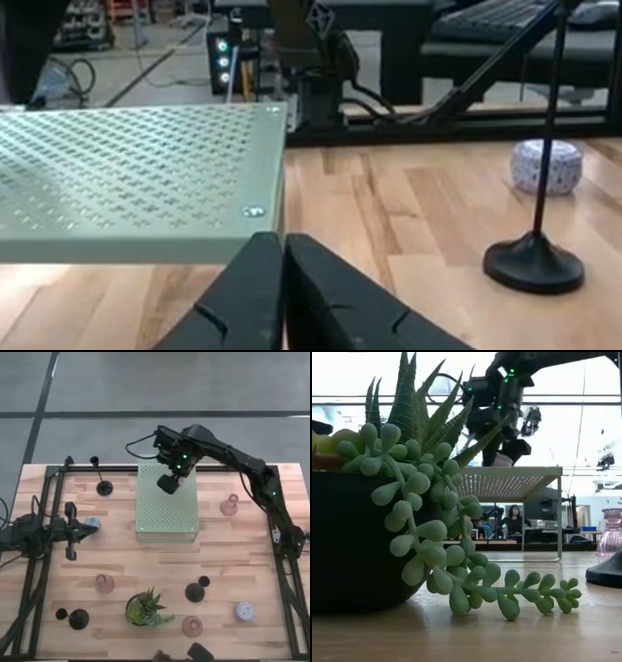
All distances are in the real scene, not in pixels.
[request] How much is the distance from point (192, 162) to point (130, 309)?
[reply] approximately 17.0 cm
[request] Which is nearest the camera out of point (367, 226) and point (138, 36)?
[reply] point (367, 226)
[request] So how far away from us is point (438, 83) in this picture?
[reply] approximately 106.3 cm
[request] How much greater is the camera distance to point (192, 162) than to point (382, 330)?
[reply] approximately 27.2 cm
[request] between point (478, 140) and point (130, 309) which is further from camera
[reply] point (478, 140)
